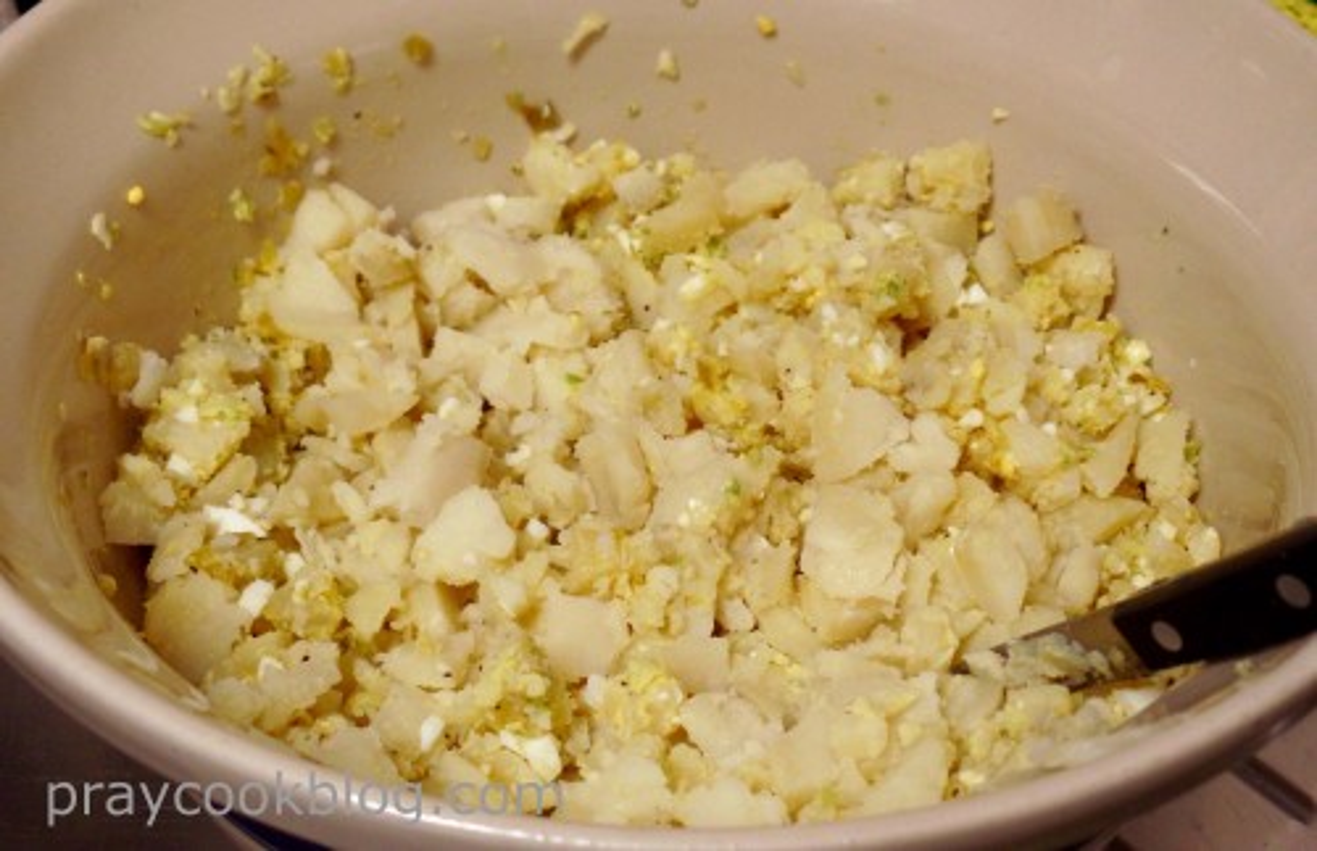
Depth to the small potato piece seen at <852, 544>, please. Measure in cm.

The camera sees the small potato piece seen at <852, 544> at a depth of 42.6 cm.

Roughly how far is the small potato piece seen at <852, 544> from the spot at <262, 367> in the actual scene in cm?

The small potato piece seen at <852, 544> and the spot at <262, 367> are 12.3 cm apart.

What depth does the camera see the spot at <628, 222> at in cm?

The camera sees the spot at <628, 222> at a depth of 49.6 cm.

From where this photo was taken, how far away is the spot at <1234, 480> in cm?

The z-distance from the camera to the spot at <1234, 480> is 44.3 cm.

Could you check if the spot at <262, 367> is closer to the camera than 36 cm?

no

